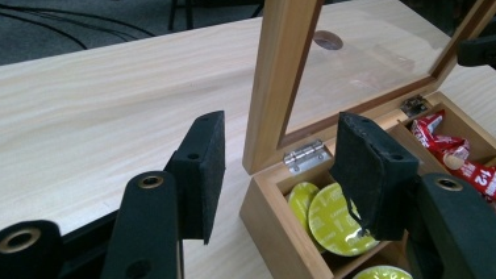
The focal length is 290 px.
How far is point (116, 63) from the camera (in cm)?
34.3
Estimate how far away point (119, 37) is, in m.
1.311
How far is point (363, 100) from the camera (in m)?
0.237
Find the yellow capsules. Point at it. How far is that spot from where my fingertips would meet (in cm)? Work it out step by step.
Where the fingertips would meet: at (283, 137), depth ≈ 11.2 cm
Yellow capsules: at (334, 220), depth ≈ 20.2 cm
Ahead = object depth − fingertip depth = 20.2 − 11.2 = 9.0 cm
Right of the fingertips ≈ 4.5 cm
Down from the fingertips ≈ 6.5 cm
Distance = √(ahead² + right² + down²) = √(9.0² + 4.5² + 6.5²) = 12.0 cm
